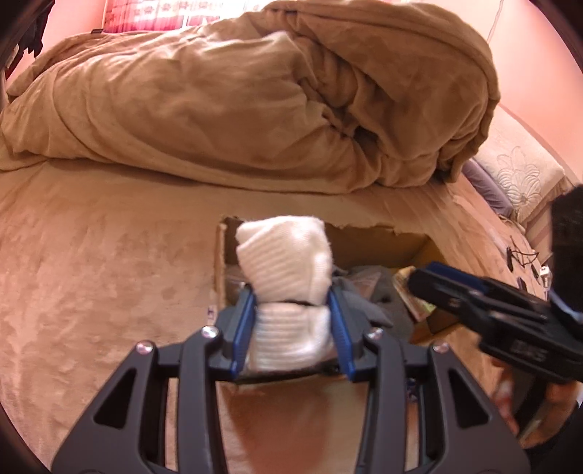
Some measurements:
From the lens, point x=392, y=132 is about 30.9 cm away.
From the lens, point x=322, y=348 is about 9.6 cm away.
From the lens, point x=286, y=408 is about 14.4 cm away.
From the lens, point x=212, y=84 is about 21.0 cm away.
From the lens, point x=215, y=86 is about 21.1 cm away.
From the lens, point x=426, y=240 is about 25.1 cm away.
